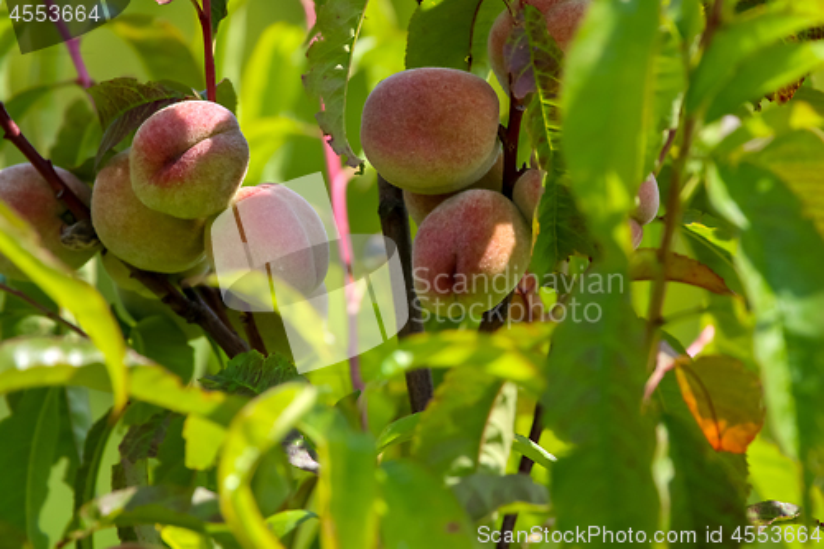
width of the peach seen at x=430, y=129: 58mm
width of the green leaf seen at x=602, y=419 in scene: 30mm
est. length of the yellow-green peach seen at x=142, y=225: 60mm
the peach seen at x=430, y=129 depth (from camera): 488mm
